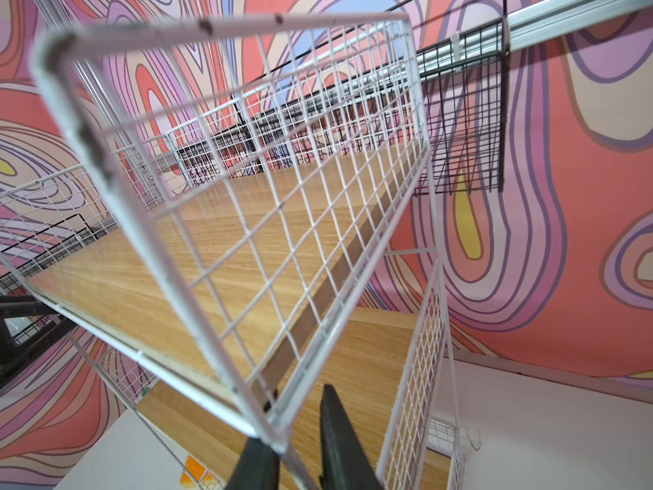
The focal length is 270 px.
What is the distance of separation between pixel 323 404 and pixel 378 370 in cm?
17.5

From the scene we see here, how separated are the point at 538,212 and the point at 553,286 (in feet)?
0.357

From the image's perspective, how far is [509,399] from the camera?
17.52 inches

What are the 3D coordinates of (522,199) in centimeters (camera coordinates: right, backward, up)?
(25.0, -38.7, 5.5)

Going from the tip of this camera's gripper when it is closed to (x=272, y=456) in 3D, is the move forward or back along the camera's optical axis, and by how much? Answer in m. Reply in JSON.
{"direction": "back", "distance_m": 0.029}

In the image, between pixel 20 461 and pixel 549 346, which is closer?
pixel 549 346

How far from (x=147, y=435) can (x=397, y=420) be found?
2.130 feet

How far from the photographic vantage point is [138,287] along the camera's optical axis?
141mm

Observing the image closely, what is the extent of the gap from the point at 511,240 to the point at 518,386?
215 millimetres

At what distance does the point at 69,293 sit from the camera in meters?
0.163

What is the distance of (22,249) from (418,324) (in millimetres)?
768

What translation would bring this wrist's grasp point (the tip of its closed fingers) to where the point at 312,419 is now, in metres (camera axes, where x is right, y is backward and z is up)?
(-0.001, -0.130, -0.082)

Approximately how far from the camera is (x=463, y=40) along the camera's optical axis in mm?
289

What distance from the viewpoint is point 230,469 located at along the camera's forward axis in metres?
0.208

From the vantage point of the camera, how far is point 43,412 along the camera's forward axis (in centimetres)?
53.9

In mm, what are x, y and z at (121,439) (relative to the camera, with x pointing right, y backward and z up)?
(-452, -557, -402)

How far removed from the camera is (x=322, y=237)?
116 millimetres

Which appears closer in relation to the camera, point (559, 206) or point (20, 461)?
point (559, 206)

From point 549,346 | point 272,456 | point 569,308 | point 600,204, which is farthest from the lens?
point 549,346

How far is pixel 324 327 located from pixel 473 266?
0.438 m

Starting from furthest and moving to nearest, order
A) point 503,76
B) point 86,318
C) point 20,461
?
point 20,461, point 503,76, point 86,318

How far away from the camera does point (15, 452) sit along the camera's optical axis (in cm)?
50.1

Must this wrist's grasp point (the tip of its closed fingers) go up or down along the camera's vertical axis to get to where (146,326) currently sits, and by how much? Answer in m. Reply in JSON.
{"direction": "up", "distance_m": 0.018}

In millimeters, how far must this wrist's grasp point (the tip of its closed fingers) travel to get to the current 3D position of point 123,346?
77

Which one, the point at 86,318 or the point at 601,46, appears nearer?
the point at 86,318

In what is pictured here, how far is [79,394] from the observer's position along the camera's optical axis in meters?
0.595

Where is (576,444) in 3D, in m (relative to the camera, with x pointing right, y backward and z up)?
(0.312, -0.386, -0.235)
